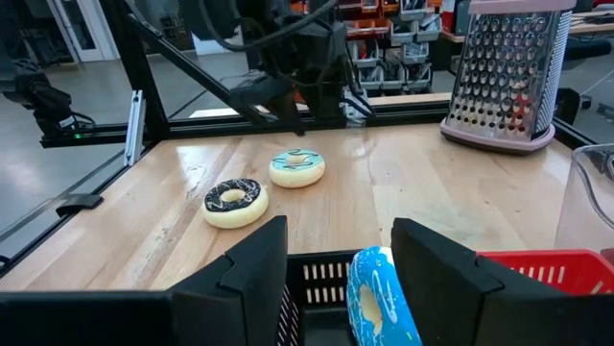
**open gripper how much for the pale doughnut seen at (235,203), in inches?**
around 3.1 in

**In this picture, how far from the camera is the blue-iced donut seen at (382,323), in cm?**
around 19.4 cm

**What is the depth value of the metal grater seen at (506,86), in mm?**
around 431 mm

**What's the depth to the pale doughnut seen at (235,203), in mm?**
around 377 mm

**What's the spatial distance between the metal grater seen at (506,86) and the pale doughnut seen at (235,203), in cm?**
around 40.2 cm

